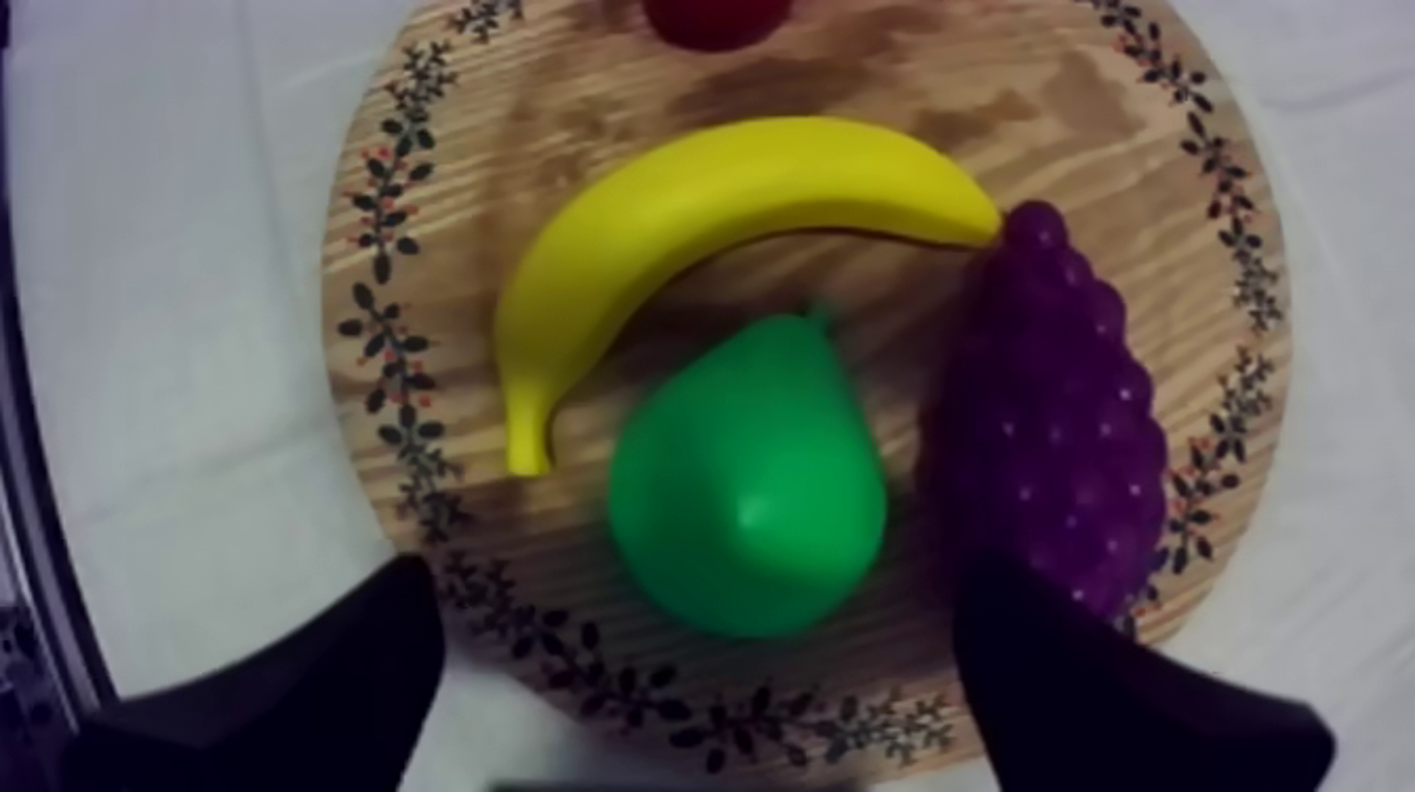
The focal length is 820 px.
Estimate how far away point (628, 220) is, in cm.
19.5
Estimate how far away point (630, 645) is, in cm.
20.6
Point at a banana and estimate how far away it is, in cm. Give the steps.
Location: (748, 180)
Edge pixels: (497, 364), (922, 143)
Apparent size = sqrt((922 - 497)^2 + (364 - 143)^2) = 479 px
True size: about 12.3 cm
Depth = focal length * true size / apparent size = 820 * 12.3 / 479 = 21.1 cm
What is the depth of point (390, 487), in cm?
20.6
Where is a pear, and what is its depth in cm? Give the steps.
Location: (744, 470)
Edge pixels: (690, 364), (804, 627)
Apparent size = sqrt((804 - 690)^2 + (627 - 364)^2) = 287 px
True size: about 6.2 cm
Depth = focal length * true size / apparent size = 820 * 6.2 / 287 = 17.7 cm
